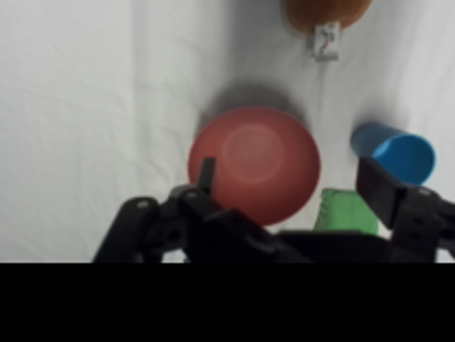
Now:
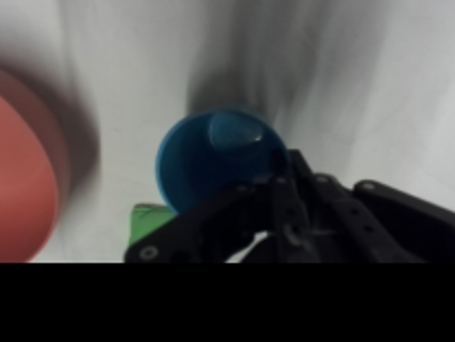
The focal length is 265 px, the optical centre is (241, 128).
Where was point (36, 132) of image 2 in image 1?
[313, 144]
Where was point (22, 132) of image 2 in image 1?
[272, 145]
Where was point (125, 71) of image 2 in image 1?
[330, 110]
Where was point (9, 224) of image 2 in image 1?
[265, 195]
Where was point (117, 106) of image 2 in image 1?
[322, 129]
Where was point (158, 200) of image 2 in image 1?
[335, 183]
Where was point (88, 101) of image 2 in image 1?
[307, 127]
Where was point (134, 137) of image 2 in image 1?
[328, 146]
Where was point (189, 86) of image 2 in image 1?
[363, 117]
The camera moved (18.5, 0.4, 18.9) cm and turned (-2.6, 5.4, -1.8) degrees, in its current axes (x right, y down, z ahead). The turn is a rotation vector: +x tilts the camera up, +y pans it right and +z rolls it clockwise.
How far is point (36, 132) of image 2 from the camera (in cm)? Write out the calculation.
In image 1: (313, 144)
Lens distortion: small
Corrected for the turn = (313, 144) rotated by (2.6, -5.4, 1.8) degrees = (286, 134)
Shift in x = 286 - 36 = 250 px
Pixels from centre = 286 - 241 = 45 px
Depth = (focal length * move right - pixels from centre * move ahead) / shift = (265 * 18.5 - 45 * 18.9) / 250 = (4902.5 - 850.5) / 250 = 4052 / 250 = 16.2 cm
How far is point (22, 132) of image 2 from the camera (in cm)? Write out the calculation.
In image 1: (272, 145)
Lens distortion: small
Corrected for the turn = (272, 145) rotated by (2.6, -5.4, 1.8) degrees = (246, 133)
Shift in x = 246 - 22 = 224 px
Pixels from centre = 246 - 241 = 5 px
Depth = (focal length * move right - pixels from centre * move ahead) / shift = (265 * 18.5 - 5 * 18.9) / 224 = (4902.5 - 94.5) / 224 = 4808 / 224 = 21.5 cm
